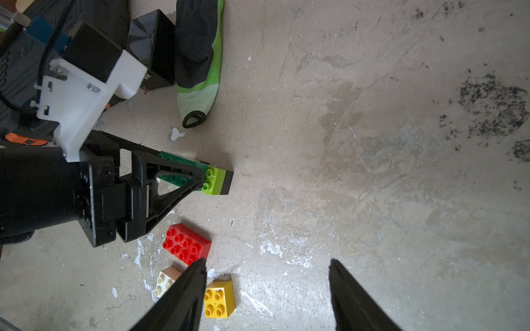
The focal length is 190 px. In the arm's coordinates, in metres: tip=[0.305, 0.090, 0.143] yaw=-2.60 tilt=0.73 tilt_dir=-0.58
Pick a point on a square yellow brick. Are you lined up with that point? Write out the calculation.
Square yellow brick: at (219, 306)
Going straight down, the gripper lands at: (306, 231)
Offset right in the image ~ -0.102 m
Offset up in the image ~ -0.084 m
Image right, in the arm's axes = (cos(yaw), sin(yaw)) = (cos(-2.60), sin(-2.60)) = (-0.857, -0.516)
Image up, in the arm's axes = (-sin(yaw), cos(yaw)) = (0.516, -0.857)
Move = offset right * image right + offset up * image up = -0.102 * (-0.857, -0.516) + (-0.084) * (0.516, -0.857) = (0.044, 0.125) m
Target = tip + move = (0.305, 0.090) + (0.044, 0.125) = (0.349, 0.215) m
Length of the move = sqrt(0.044**2 + 0.125**2) = 0.133 m
Lined up (within 0.02 m)? 0.133 >= 0.02, so no
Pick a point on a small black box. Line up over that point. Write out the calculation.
Small black box: at (151, 30)
Going straight down, the gripper lands at: (306, 231)
Offset right in the image ~ -0.222 m
Offset up in the image ~ 0.277 m
Image right, in the arm's axes = (cos(yaw), sin(yaw)) = (cos(-2.60), sin(-2.60)) = (-0.857, -0.516)
Image up, in the arm's axes = (-sin(yaw), cos(yaw)) = (0.516, -0.857)
Move = offset right * image right + offset up * image up = -0.222 * (-0.857, -0.516) + 0.277 * (0.516, -0.857) = (0.333, -0.123) m
Target = tip + move = (0.305, 0.090) + (0.333, -0.123) = (0.638, -0.033) m
Length of the move = sqrt(0.333**2 + (-0.123)**2) = 0.355 m
Lined up already (within 0.02 m)? 0.355 >= 0.02, so no
